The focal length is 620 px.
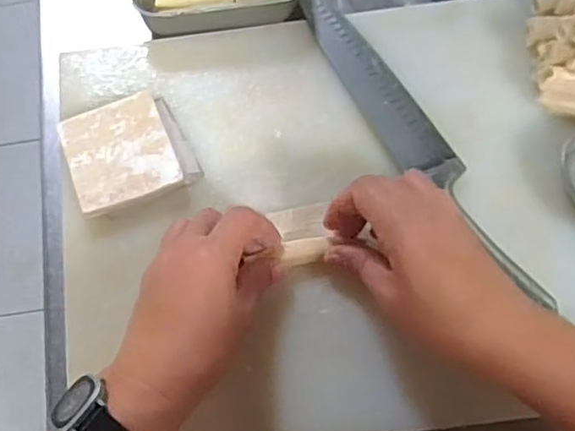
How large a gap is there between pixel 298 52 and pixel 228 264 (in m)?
0.209

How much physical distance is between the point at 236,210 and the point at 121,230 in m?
0.099

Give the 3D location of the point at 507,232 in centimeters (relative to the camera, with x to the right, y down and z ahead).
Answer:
(14.6, 1.1, 44.3)

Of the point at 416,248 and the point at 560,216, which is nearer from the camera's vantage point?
the point at 416,248

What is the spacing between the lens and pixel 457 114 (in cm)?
46.8

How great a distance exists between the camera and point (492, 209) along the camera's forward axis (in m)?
0.444

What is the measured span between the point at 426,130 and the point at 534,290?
130 mm

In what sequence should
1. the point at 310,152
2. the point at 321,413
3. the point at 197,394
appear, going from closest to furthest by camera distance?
1. the point at 197,394
2. the point at 321,413
3. the point at 310,152

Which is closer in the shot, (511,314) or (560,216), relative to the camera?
(511,314)

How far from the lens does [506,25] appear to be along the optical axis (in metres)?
0.500

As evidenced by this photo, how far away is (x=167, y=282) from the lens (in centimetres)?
34.1

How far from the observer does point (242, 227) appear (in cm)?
37.1

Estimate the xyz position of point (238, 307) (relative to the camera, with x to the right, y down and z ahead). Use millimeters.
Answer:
(-28, 52, 349)

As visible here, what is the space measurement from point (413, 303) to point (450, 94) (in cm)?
19.3

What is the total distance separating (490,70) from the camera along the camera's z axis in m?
0.486

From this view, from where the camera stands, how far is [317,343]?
40.9 cm

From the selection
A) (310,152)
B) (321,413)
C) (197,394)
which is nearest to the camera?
(197,394)

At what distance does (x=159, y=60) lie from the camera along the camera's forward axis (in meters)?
0.473

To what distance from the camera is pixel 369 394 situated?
0.401 meters

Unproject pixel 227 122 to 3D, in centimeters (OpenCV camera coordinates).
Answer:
(-4.6, -7.0, 45.9)

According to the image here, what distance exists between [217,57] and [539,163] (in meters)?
0.247

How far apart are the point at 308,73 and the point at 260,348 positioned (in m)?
0.209

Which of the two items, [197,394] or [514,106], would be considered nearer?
[197,394]
